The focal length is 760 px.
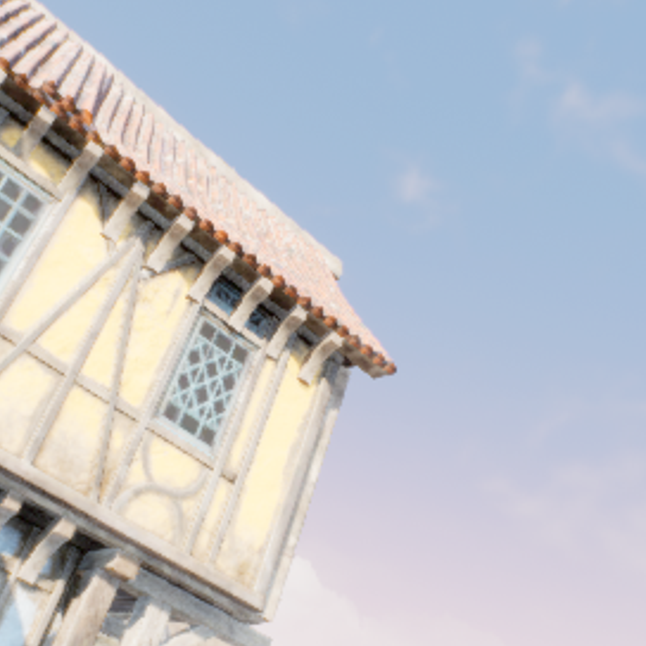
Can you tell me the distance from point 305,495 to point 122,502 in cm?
217

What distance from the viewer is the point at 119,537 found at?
20.7ft

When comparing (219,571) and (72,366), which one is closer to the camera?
(72,366)

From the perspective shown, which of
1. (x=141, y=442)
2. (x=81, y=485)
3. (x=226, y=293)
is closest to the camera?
(x=81, y=485)

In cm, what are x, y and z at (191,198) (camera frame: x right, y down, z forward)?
(-147, -132, 828)

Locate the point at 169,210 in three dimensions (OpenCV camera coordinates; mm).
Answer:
(-1514, -1058, 7326)

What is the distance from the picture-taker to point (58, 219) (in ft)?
22.1

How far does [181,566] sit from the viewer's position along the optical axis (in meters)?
6.49

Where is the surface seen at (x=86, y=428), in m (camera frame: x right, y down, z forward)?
(-2.07, 0.93, 6.34)

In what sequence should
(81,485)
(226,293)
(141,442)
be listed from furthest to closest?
(226,293) → (141,442) → (81,485)

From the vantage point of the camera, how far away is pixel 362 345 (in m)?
8.30

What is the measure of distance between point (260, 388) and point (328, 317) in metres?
1.05

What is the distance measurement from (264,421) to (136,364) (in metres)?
1.50

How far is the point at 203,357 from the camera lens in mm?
7400

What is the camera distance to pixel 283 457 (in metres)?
7.70

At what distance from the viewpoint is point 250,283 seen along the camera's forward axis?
8031 millimetres

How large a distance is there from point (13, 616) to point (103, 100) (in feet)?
19.5

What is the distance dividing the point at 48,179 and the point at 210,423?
107 inches

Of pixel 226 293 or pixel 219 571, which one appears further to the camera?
pixel 226 293

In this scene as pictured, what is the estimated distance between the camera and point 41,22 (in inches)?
370

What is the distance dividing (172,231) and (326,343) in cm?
203

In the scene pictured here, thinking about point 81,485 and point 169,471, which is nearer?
point 81,485
